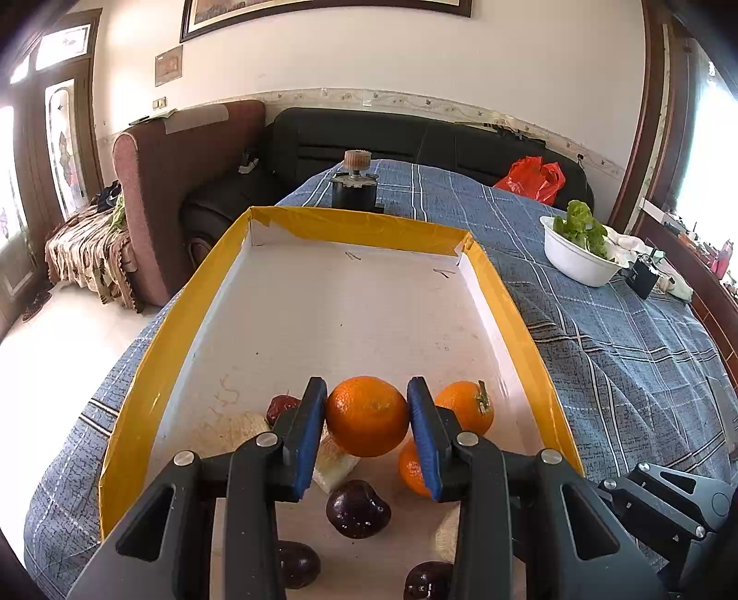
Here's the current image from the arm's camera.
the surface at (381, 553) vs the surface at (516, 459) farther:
the surface at (381, 553)
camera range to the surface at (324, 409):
0.110 metres
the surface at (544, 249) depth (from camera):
0.365 metres
